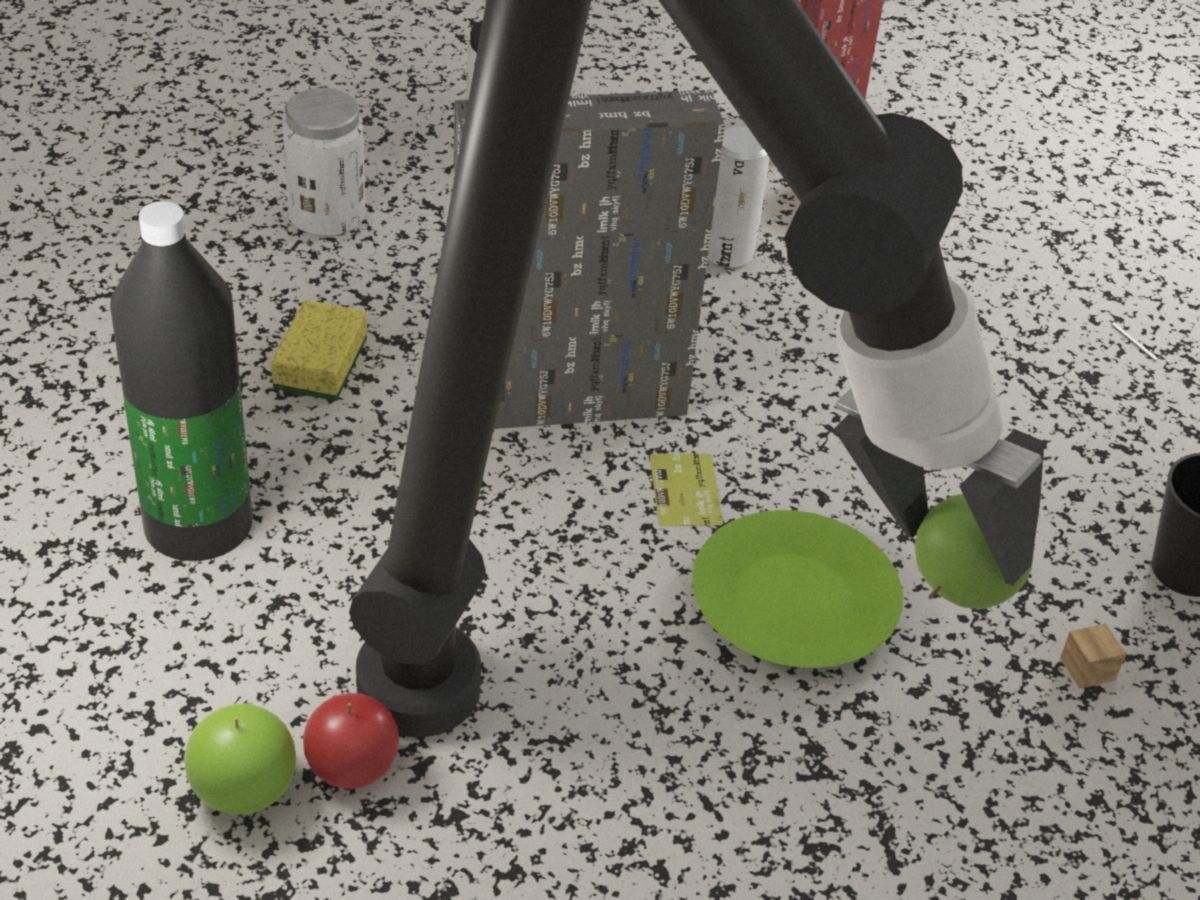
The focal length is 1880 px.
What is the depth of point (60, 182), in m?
1.853
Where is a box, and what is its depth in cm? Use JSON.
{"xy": [616, 261], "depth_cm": 152.8}
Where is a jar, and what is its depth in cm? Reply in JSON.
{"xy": [324, 161], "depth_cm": 175.0}
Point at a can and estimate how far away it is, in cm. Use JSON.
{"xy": [738, 199], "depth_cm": 176.0}
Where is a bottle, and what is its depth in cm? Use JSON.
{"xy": [182, 393], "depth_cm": 137.8}
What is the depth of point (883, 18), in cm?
218.1
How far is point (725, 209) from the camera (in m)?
1.771
